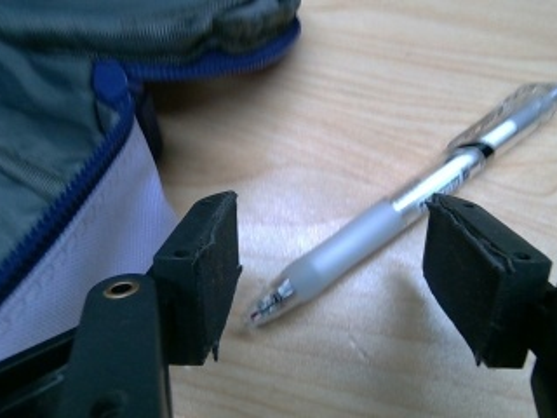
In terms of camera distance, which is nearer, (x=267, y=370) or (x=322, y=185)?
(x=267, y=370)

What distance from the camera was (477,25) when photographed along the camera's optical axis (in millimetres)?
169

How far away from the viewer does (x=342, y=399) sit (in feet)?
0.32

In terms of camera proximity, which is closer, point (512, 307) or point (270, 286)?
point (512, 307)

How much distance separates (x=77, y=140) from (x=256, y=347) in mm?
86

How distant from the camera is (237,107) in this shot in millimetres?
150

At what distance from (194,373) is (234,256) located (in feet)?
0.12

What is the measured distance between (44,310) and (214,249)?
0.114 feet

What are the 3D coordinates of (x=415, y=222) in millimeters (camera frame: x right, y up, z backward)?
(45, -4, -122)

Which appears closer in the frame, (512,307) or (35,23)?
(512,307)

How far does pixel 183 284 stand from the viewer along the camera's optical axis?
0.223 feet

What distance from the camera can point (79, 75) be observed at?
11.1 cm

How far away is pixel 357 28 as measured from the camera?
17.0cm

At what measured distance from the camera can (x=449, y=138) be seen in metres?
0.14

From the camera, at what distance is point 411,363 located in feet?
0.33

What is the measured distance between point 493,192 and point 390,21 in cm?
9.6

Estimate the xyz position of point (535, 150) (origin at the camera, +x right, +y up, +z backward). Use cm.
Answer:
(9.5, 2.2, -13.4)

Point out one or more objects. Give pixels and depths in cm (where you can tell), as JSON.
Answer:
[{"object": "clear pen", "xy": [402, 204]}, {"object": "case", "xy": [37, 157], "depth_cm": 12.7}]
